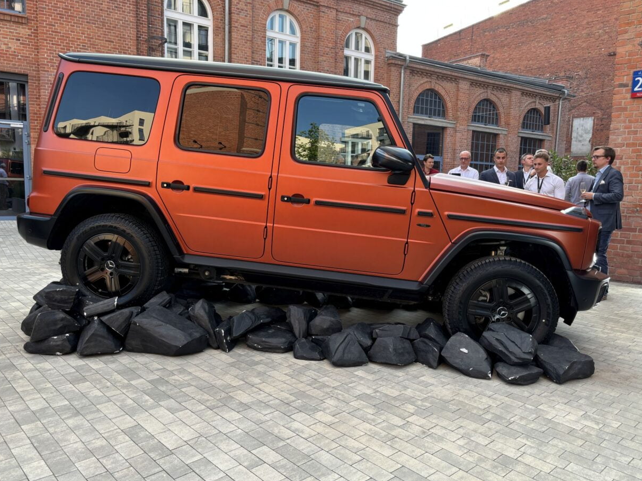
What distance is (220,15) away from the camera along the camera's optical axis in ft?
58.4

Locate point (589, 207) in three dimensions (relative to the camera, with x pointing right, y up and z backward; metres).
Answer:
(3.99, 0.49, -7.54)

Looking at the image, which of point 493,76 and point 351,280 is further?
point 493,76

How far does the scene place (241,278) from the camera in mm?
4599

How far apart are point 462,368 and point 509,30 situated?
124 ft

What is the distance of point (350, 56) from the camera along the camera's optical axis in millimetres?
21994

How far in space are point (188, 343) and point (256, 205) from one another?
128cm

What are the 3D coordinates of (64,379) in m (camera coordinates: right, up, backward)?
(-1.83, -1.00, -3.59)

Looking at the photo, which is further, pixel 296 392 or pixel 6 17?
pixel 6 17

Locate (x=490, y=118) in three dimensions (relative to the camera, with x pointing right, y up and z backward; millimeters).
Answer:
(9313, 6685, -27857)

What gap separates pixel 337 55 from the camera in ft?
69.1

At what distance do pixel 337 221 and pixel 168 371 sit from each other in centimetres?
180

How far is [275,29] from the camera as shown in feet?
63.8

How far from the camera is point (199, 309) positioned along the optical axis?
14.4 feet

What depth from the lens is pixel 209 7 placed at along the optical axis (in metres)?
17.7

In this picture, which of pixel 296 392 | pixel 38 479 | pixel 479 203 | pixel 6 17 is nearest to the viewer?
pixel 38 479

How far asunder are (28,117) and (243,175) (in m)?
12.5

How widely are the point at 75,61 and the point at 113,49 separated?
11514 millimetres

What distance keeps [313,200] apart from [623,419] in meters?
2.73

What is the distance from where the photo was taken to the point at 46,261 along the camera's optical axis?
830 centimetres

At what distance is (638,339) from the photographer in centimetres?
518

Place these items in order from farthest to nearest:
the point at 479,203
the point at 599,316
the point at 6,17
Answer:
the point at 6,17 > the point at 599,316 > the point at 479,203

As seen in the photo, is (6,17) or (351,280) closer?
(351,280)
